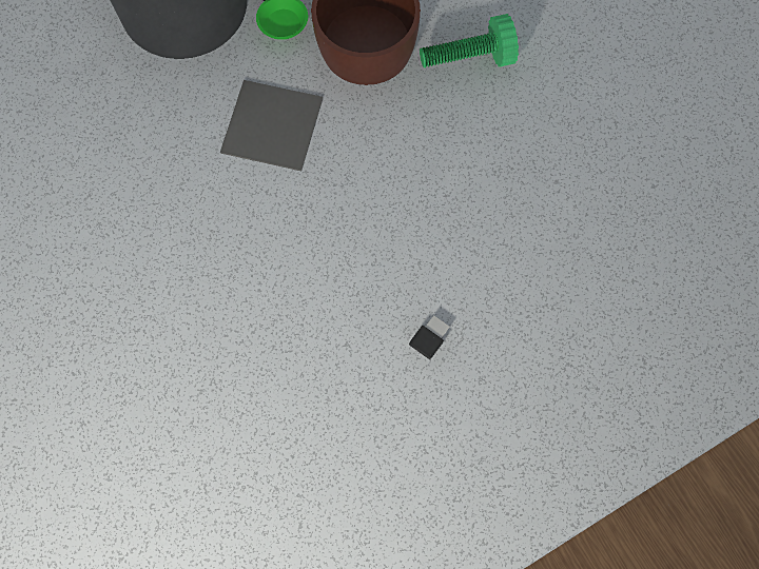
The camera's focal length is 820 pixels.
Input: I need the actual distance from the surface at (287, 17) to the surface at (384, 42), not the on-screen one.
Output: 103 mm
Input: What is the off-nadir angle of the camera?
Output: 17 deg
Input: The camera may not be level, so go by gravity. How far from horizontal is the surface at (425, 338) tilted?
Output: 0 deg
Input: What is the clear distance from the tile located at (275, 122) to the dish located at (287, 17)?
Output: 47 mm
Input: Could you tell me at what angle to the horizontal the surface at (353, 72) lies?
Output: 84 deg
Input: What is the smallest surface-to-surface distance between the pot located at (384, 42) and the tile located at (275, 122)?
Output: 27 mm
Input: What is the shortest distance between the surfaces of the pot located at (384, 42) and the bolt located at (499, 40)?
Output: 6 mm
